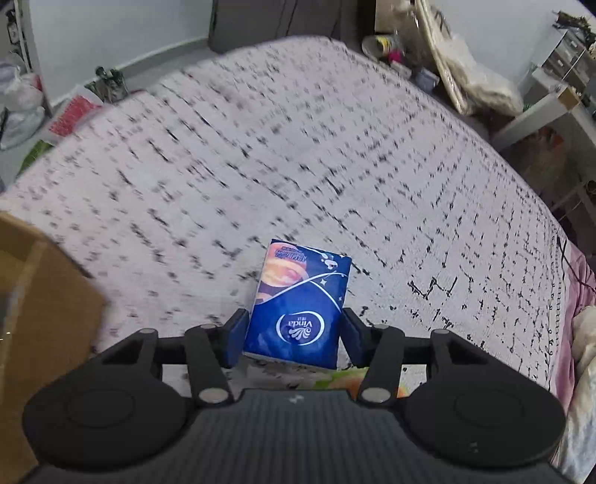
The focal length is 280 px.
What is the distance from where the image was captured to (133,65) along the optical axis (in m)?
0.894

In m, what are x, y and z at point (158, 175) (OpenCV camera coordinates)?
(-0.123, -0.065, 0.221)

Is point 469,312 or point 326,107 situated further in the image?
point 326,107

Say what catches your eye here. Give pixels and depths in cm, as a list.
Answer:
- patterned bedspread (335,168): 26.3 cm
- blue Vinda tissue pack (300,298): 13.7 cm

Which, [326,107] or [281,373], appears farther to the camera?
[326,107]

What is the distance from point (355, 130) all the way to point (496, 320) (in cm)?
26.4

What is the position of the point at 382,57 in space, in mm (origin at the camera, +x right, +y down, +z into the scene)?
(221, -485, 558)

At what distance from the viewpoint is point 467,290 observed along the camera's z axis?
0.755 feet

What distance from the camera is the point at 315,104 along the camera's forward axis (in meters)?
0.312

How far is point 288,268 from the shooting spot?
0.144 m

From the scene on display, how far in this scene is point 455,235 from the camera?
0.263 metres

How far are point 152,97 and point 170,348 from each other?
11.77 inches

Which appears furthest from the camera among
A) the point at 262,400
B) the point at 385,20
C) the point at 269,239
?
the point at 385,20

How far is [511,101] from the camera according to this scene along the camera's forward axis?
436 mm

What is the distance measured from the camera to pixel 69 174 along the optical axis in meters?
0.194

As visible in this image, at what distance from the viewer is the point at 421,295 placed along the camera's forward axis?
0.713 ft

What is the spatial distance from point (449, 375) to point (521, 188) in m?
0.481

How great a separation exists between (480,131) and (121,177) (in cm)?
70.9
